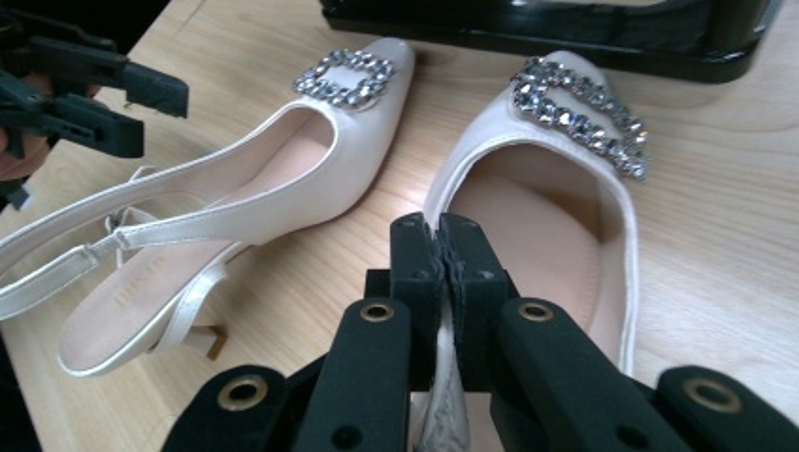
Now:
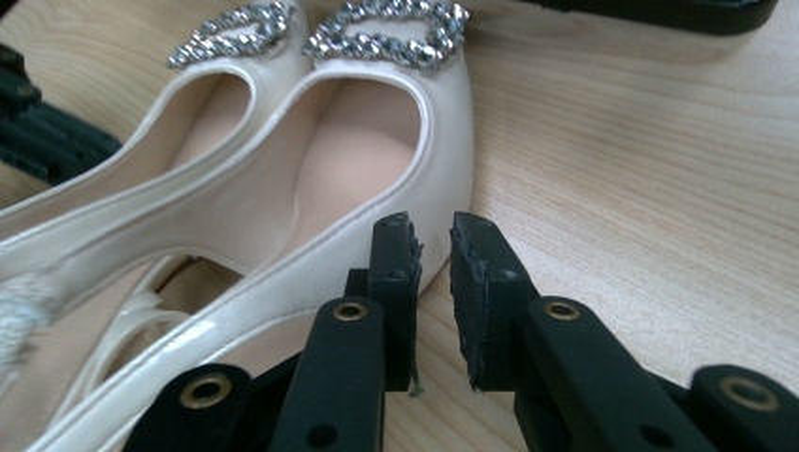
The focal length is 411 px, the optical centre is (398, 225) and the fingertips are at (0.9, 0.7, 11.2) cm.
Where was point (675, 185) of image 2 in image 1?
[675, 209]
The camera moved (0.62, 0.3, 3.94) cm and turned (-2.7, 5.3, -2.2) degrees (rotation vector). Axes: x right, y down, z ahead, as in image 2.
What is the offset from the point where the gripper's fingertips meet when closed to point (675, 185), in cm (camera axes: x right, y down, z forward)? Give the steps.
Same point in image 1: (675, 209)
Lens distortion: small
Corrected for the turn = (675, 209) rotated by (2.7, -5.3, 2.2) degrees = (624, 200)
Disparity in x = 624 - 675 = -51 px
Pixels from centre = 624 - 398 = 226 px
Depth = (focal length * move right - pixels from centre * move ahead) / disparity = (411 * 0.62 - 226 * 3.94) / (-51) = (254.82 - 890.44) / (-51) = -635.62 / (-51) = 12.5 cm
Right of the camera = (x - centre x) * depth / focal length = (675 - 398) * 12.5 / 411 = 8.4 cm
Down from the camera = (y - centre y) * depth / focal length = (185 - 225) * 12.5 / 411 = -1.2 cm
From the fingertips = (right, down, depth) - fingertips = (8.4, -1.2, 12.5) - (0.9, 0.7, 11.2) = (7.5, -1.9, 1.3) cm
Between the fingers? no
